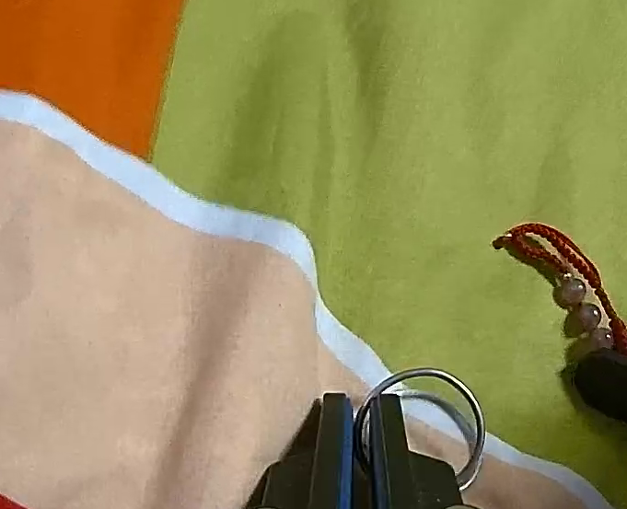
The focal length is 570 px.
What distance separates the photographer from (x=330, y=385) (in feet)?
0.407

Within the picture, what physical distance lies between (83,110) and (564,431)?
150 mm

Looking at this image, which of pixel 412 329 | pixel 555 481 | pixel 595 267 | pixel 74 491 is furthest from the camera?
pixel 595 267

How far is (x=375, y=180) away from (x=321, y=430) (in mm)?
76

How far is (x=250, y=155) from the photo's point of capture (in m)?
0.142

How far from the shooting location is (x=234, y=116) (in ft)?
0.472

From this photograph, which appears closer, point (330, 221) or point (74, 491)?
point (74, 491)

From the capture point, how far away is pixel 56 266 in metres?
0.111

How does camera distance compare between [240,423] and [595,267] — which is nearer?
[240,423]

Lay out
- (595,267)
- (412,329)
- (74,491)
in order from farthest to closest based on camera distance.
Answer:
(595,267)
(412,329)
(74,491)

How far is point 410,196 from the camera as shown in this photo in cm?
15.5

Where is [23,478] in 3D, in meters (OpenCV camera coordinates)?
(-0.055, 0.041, 0.090)

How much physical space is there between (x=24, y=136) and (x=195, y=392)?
0.073 metres

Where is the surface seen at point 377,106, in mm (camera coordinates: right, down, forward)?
(19, -45, 166)

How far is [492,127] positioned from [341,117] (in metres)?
0.056

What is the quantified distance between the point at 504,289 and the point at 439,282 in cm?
2.2

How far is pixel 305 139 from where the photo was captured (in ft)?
0.492

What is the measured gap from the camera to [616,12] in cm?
20.4

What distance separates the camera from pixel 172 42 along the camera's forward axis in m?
0.146

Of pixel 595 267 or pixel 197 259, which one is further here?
pixel 595 267

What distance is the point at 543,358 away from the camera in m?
0.146

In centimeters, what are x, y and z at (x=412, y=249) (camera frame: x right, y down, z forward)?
(2.6, -0.1, 14.7)

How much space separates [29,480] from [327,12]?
0.504ft
